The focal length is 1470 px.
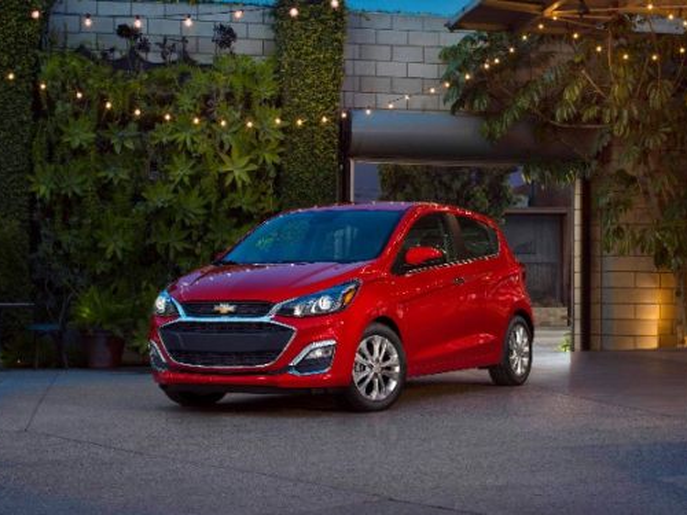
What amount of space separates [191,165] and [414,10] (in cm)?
348

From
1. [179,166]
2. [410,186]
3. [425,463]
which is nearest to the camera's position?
[425,463]

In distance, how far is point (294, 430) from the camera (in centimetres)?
912

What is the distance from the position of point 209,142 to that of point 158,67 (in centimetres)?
106

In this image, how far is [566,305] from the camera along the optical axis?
30556 millimetres

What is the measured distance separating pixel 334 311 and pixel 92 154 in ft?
23.2

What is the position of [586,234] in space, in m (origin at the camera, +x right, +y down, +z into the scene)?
(3.03, -0.29, 18.24)

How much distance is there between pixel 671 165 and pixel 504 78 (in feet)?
7.21

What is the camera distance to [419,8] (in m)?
17.9

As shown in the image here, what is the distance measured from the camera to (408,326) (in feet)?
34.5

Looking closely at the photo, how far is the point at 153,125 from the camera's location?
16.6 m

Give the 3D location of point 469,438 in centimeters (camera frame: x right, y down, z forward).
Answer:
(73, 106, 855)

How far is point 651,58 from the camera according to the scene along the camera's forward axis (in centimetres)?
1654

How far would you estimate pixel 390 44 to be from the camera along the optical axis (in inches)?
690

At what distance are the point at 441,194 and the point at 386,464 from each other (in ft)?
76.7

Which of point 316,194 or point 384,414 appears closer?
point 384,414

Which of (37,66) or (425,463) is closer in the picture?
(425,463)

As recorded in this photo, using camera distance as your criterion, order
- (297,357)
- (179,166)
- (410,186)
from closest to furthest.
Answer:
(297,357) → (179,166) → (410,186)

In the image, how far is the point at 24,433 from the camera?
9.11 metres

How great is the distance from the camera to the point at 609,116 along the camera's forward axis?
16.6 meters

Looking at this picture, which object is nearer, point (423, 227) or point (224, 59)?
point (423, 227)

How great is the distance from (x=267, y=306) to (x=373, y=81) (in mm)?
8070

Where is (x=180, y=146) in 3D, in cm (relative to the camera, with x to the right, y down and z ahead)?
(-180, -123, 1628)
